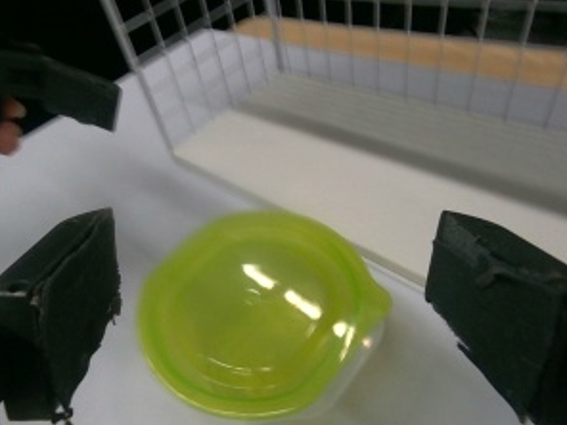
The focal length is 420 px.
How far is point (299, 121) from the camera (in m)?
0.355
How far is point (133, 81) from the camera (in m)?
0.530
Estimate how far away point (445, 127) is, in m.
0.307
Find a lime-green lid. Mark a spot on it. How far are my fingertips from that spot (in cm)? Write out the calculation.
Where the fingertips would meet: at (264, 240), depth ≈ 11.2 cm
Lime-green lid: at (263, 301), depth ≈ 19.0 cm
Forward = object depth − fingertip depth = 19.0 − 11.2 = 7.8 cm
Right of the fingertips ≈ 0.6 cm
Down from the fingertips ≈ 3.3 cm
Total distance = √(forward² + right² + down²) = √(7.8² + 0.6² + 3.3²) = 8.5 cm
